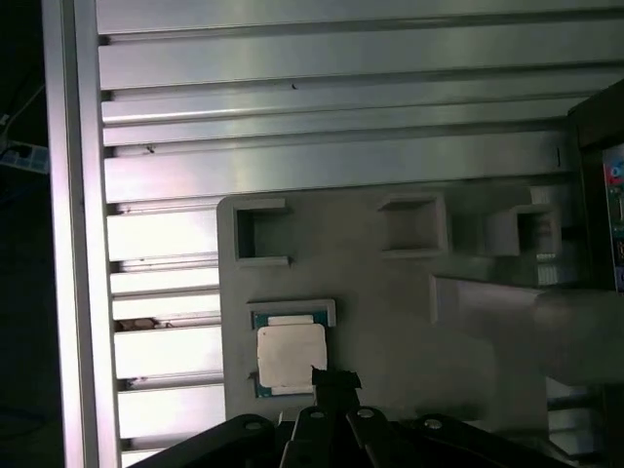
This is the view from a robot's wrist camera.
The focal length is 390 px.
Given the surface at [53, 372] and the surface at [424, 306], return the one closer to the camera.
a) the surface at [424, 306]
b) the surface at [53, 372]

a) the surface at [424, 306]

Given the surface at [596, 157] and the surface at [25, 403], return the one closer to the camera.
a) the surface at [596, 157]
b) the surface at [25, 403]

a) the surface at [596, 157]

What depth does the camera see the surface at [162, 166] at?
a) 57.0 centimeters
b) 12.3 centimeters
c) 26.5 centimeters
d) 122.6 centimeters

c) 26.5 centimeters

How far is the surface at [526, 387] from me, looking through this camera?
a) 15.3 centimeters
b) 8.9 centimeters
c) 44.9 centimeters
d) 26.2 centimeters

d) 26.2 centimeters

Say the depth of the surface at [388, 400].
a) 50.8 centimeters
b) 198.0 centimeters
c) 100.3 centimeters
d) 25.8 centimeters

d) 25.8 centimeters

